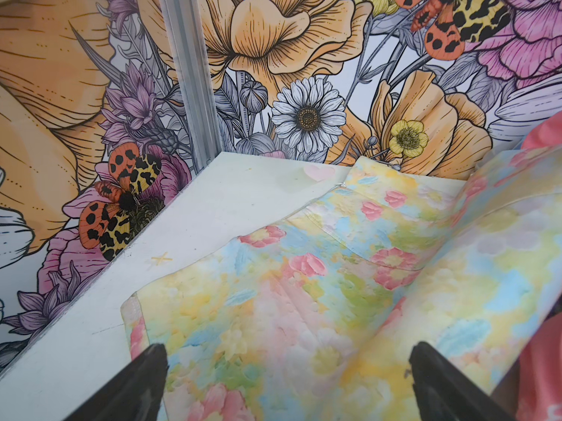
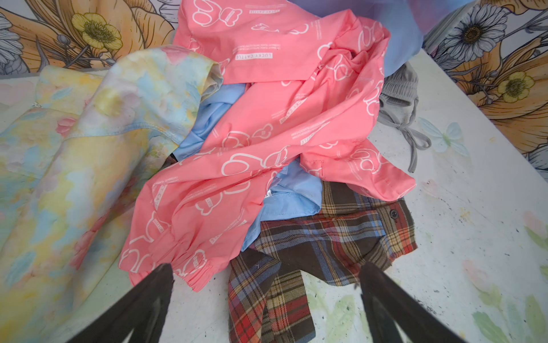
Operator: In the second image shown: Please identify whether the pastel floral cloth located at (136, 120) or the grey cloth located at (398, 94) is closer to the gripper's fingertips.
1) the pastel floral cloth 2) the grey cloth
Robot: 1
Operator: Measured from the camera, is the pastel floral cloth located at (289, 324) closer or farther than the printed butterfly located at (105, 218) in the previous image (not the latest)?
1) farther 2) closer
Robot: 2
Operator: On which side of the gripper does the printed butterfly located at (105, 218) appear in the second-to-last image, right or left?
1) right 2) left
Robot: 2
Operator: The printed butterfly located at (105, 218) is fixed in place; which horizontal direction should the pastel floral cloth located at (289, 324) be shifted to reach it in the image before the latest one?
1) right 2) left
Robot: 2
